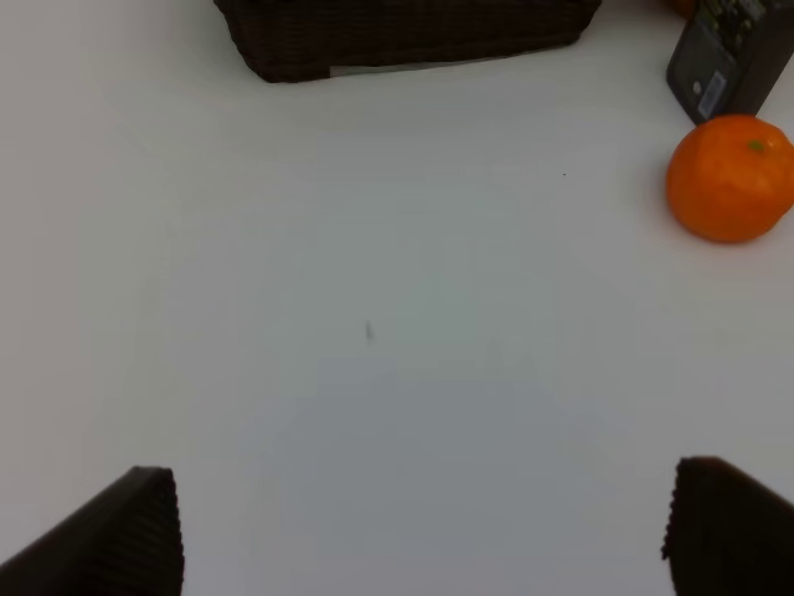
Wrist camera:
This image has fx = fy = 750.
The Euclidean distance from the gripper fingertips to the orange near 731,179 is 36.9 centimeters.
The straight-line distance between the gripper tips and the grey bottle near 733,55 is 42.0 centimeters.
